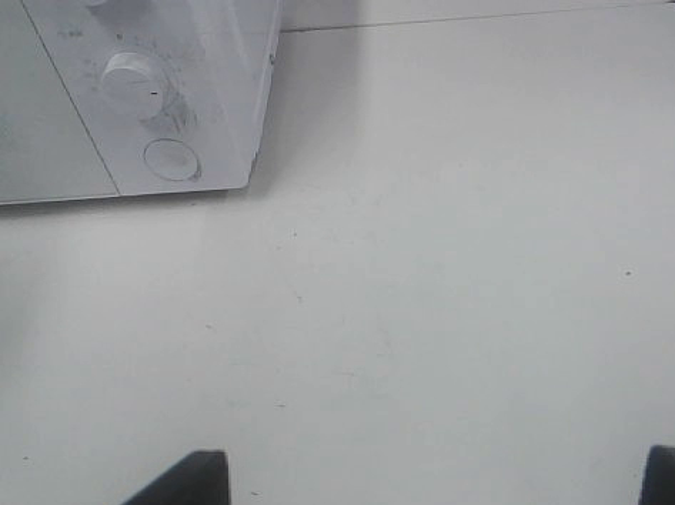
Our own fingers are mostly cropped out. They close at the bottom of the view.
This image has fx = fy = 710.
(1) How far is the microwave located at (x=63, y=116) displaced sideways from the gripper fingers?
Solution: Left by 23.0 cm
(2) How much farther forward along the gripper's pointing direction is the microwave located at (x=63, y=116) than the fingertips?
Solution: 38.1 cm
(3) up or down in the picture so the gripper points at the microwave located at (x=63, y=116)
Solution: Up
